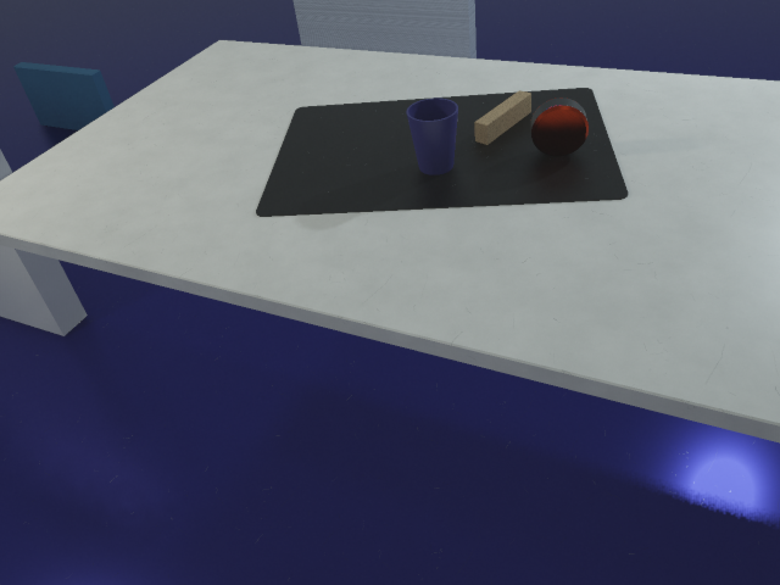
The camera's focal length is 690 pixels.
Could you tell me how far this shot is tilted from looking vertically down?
roughly 50 deg
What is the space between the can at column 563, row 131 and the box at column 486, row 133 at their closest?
roughly 6.6 centimetres
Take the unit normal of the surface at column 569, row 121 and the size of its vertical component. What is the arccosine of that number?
roughly 90 deg
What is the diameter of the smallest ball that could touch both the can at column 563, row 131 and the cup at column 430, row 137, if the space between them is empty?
roughly 11.5 centimetres
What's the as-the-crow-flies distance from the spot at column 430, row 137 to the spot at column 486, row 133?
roughly 13.5 centimetres
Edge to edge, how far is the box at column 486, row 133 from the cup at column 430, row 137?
roughly 6.3 centimetres
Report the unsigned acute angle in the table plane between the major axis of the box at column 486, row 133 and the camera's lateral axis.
roughly 50 deg
